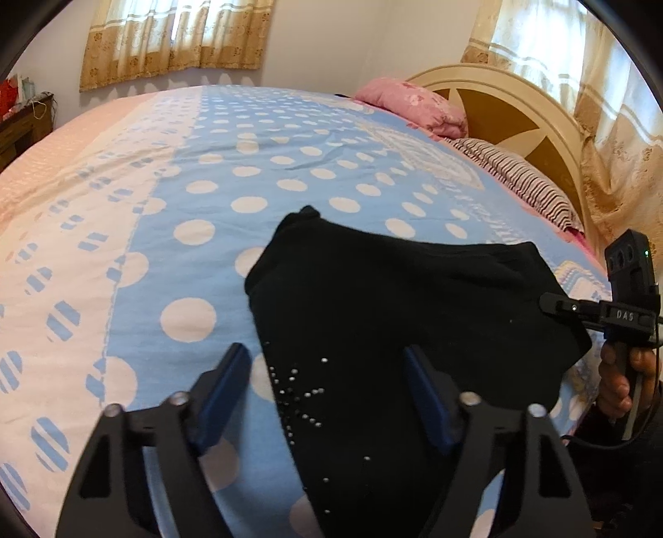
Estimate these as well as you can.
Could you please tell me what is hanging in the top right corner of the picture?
It is a cream and gold patterned curtain.
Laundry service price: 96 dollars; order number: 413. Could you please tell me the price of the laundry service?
96 dollars
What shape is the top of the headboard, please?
The top of the headboard is a rounded arch.
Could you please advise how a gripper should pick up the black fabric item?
Pinch an edge and lift gently.
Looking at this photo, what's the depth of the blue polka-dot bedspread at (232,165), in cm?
24.9 centimeters
